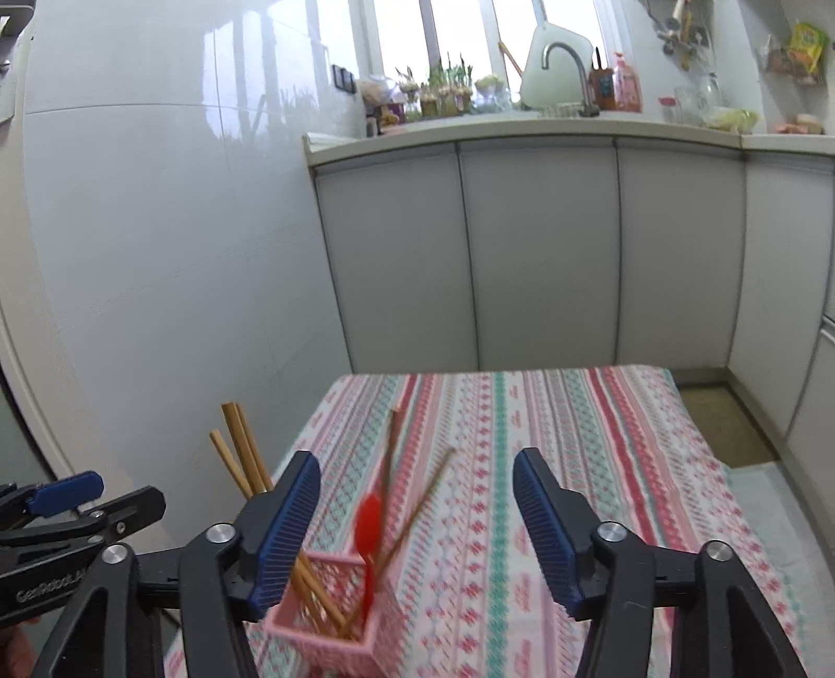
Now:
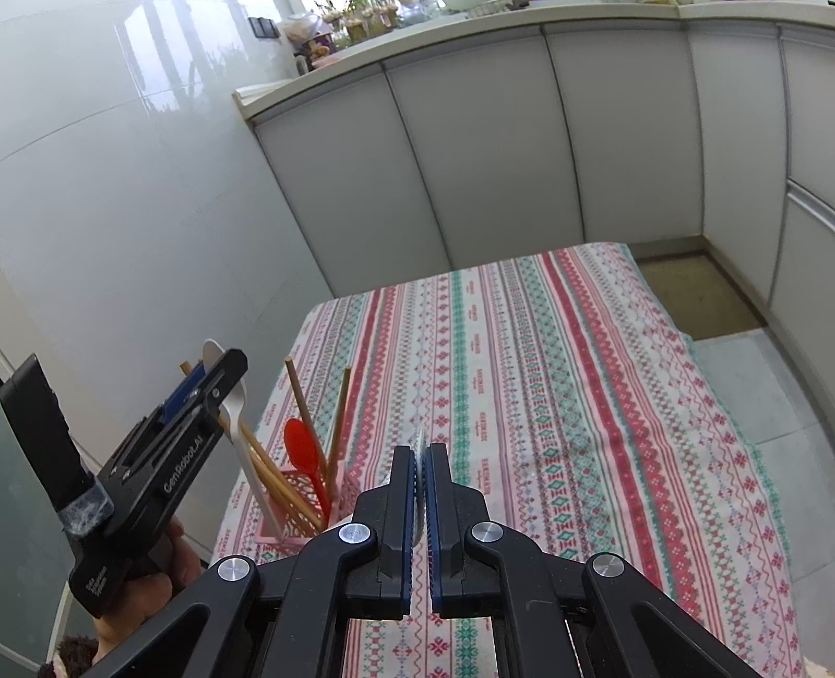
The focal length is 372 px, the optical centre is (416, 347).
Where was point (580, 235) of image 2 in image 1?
[612, 354]
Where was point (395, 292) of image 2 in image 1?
[433, 381]
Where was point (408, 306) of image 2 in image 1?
[447, 399]
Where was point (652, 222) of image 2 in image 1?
[681, 349]
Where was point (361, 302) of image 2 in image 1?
[395, 384]
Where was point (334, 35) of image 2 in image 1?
[407, 106]
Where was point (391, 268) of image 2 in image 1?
[418, 355]
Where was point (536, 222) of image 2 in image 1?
[572, 336]
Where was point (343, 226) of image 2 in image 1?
[379, 300]
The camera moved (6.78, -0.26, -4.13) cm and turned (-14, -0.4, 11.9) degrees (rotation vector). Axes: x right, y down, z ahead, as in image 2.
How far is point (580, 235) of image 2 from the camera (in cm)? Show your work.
Same point in image 1: (612, 354)
Lens distortion: too large to triangulate
Depth by eye: about 103.6 cm
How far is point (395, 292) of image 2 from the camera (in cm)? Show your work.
Same point in image 1: (433, 381)
Lens distortion: small
Corrected for the turn = (433, 381) rotated by (14, 0.4, -11.9) degrees = (433, 286)
Disparity in x = 433 - 395 = 38 px
Pixels from centre = 433 - 416 = 17 px
Depth = (focal length * move right - pixels from centre * move ahead) / disparity = (372 * 6.78 - 17 * (-4.13)) / 38 = (2522.16 - (-70.21)) / 38 = 2592.37 / 38 = 68.2 cm
